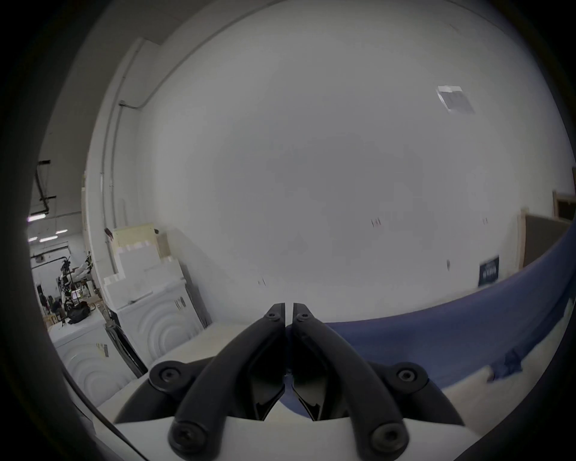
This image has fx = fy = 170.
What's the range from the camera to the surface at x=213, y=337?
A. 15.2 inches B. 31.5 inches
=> B
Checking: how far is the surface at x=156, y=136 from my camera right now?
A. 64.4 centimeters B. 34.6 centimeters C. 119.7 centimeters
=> C
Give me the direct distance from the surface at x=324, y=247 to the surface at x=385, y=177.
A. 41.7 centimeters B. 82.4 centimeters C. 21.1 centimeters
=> A
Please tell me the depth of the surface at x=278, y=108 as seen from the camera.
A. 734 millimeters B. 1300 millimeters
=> A
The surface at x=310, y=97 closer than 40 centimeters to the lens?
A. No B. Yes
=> A
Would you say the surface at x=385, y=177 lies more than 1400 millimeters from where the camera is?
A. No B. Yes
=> A
